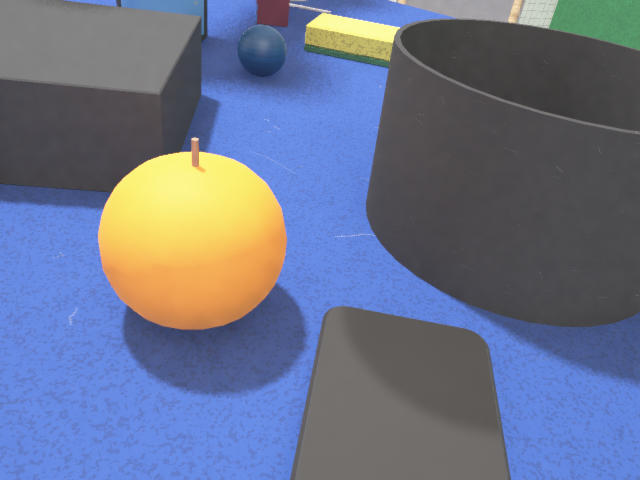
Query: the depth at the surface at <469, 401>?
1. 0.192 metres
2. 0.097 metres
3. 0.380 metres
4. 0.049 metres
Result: 1
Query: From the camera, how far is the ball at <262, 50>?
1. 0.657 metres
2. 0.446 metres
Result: 2
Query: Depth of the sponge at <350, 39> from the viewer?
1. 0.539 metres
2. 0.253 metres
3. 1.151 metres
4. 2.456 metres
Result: 1
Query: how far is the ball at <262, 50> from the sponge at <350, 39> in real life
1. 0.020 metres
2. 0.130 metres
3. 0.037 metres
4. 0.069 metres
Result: 2
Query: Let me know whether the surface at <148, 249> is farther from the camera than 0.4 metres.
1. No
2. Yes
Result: 1
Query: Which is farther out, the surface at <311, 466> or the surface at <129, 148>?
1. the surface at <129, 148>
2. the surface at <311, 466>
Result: 1
